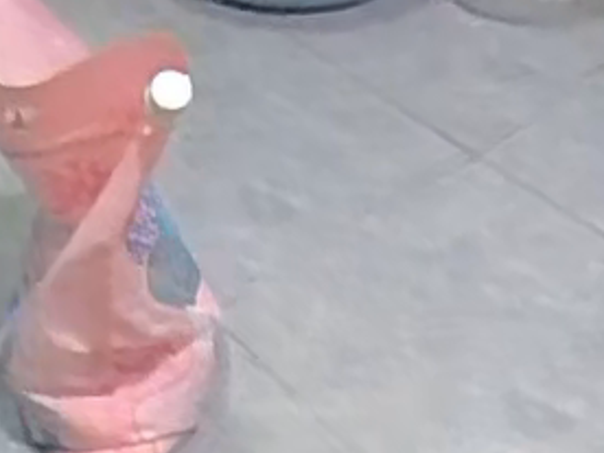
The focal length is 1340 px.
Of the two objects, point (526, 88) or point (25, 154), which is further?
point (526, 88)

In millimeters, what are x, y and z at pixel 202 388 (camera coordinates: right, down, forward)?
(-69, 113, 935)

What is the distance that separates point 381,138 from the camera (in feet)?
4.068

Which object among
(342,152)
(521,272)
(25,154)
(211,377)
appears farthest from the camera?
(342,152)

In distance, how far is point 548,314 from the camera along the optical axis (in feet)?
3.422

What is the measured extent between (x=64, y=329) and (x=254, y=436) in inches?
7.70

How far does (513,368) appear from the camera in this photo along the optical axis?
1012 millimetres

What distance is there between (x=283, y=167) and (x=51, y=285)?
1.414 ft

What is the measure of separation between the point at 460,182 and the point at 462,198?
0.084ft

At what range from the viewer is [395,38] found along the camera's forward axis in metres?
1.402

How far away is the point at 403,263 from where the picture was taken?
3.654ft

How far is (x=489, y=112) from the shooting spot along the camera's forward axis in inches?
49.80

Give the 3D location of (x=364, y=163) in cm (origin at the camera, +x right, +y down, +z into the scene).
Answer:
(5.7, -5.8, 121.3)

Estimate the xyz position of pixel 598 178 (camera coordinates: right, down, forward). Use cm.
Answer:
(26.4, -4.3, 119.1)

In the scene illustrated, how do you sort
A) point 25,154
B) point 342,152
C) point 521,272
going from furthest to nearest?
point 342,152 > point 521,272 > point 25,154

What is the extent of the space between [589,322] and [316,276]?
218 millimetres

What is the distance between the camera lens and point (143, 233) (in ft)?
3.194

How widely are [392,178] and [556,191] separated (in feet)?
0.477

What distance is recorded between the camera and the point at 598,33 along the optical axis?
4.387 feet

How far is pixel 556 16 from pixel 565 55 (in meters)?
0.069

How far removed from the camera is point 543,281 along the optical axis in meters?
1.076

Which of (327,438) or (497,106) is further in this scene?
(497,106)
